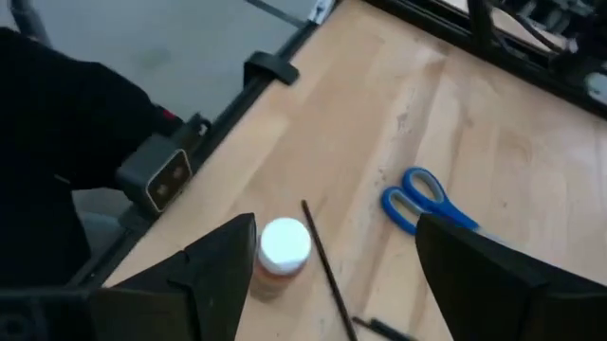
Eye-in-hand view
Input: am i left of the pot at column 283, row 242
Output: no
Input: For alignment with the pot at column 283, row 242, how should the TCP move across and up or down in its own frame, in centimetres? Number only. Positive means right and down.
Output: [-2.2, 3.4]
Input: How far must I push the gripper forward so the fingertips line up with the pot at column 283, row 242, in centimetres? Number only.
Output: 3.9
